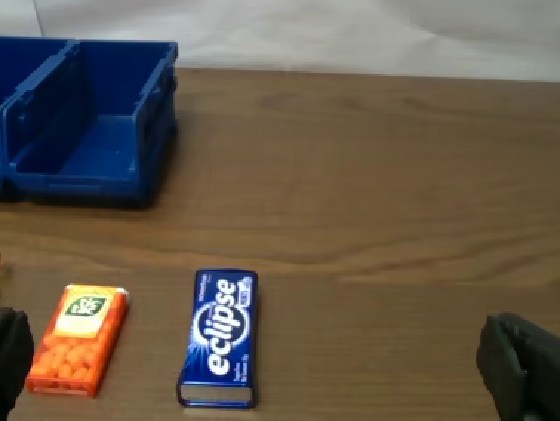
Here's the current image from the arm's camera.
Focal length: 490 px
The Euclidean distance from the gripper fingertips to the orange box at x=77, y=334 is 206 mm.
Measured from the fingertips, the blue box at x=218, y=356 is 168 mm away.
